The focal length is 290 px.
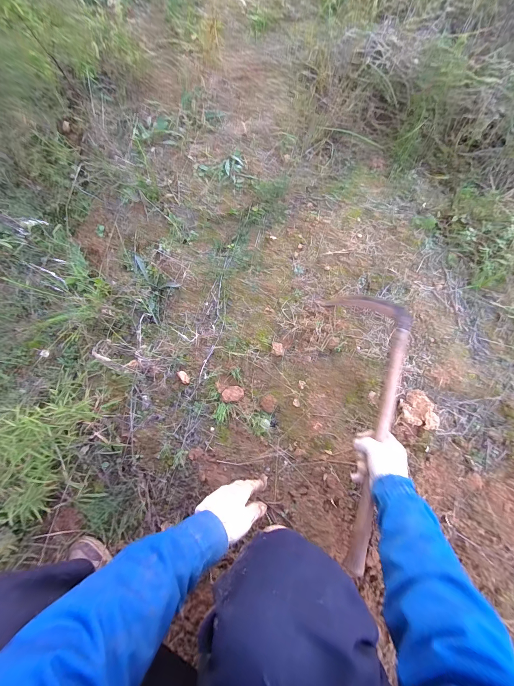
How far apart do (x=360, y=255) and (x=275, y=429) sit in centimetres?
50.7

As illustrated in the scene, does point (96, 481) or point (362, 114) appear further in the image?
point (362, 114)

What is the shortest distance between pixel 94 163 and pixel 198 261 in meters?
0.431

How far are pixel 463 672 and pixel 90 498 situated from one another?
78.9 cm

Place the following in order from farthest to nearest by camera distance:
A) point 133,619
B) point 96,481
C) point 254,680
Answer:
point 96,481 → point 133,619 → point 254,680

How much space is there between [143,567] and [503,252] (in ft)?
3.263

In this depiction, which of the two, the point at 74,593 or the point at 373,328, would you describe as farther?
the point at 373,328

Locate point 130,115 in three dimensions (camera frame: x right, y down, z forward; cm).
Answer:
(-41.6, -74.5, 94.4)

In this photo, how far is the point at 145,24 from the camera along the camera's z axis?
3.983ft

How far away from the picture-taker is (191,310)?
2.560ft

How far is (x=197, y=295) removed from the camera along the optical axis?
2.582ft

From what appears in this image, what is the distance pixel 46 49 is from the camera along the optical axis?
788 millimetres

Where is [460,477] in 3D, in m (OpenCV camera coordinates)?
(0.462, 0.305, 0.655)

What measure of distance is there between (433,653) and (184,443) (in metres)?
0.548

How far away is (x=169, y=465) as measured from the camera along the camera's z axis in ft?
2.321

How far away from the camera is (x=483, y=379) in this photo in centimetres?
68.9

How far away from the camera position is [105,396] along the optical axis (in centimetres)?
78.1

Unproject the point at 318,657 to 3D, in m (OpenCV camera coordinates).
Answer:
(0.045, 0.230, 0.211)

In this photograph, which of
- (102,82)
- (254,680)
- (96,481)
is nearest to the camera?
(254,680)

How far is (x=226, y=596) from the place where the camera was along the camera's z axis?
0.241 metres

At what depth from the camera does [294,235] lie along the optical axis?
81.6 centimetres

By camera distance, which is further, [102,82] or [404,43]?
[102,82]

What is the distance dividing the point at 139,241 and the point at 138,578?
0.812 m
